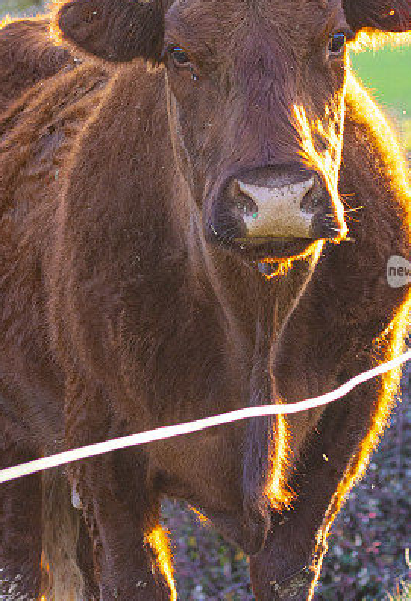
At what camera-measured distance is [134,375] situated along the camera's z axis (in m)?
7.75

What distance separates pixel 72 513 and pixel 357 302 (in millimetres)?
3519

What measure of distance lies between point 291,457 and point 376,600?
7.94m

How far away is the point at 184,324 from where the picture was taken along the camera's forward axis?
773cm

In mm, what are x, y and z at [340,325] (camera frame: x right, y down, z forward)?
(396, 73, 7914)

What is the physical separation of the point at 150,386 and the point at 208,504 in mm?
478

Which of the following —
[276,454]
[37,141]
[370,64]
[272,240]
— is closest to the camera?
[272,240]

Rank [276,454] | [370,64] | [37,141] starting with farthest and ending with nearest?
[370,64], [37,141], [276,454]

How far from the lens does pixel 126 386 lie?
7820mm

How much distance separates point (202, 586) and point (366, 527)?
43.2 inches

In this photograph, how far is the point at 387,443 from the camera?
54.2ft

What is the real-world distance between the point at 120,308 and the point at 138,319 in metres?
0.09

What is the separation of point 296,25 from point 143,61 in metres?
1.55

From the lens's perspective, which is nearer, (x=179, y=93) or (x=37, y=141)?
(x=179, y=93)

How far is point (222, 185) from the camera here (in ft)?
20.6

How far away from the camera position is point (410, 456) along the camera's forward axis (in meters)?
16.6

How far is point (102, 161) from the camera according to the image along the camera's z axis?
329 inches

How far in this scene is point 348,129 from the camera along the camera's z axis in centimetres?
821

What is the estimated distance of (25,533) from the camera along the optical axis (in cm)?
1061

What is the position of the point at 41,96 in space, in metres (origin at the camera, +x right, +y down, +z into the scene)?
(-0.66, -0.82, 10.82)

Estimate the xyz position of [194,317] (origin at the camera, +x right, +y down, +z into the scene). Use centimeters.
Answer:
(-3, 5, 772)

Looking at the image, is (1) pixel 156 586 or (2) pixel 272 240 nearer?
(2) pixel 272 240

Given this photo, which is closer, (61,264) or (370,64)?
(61,264)
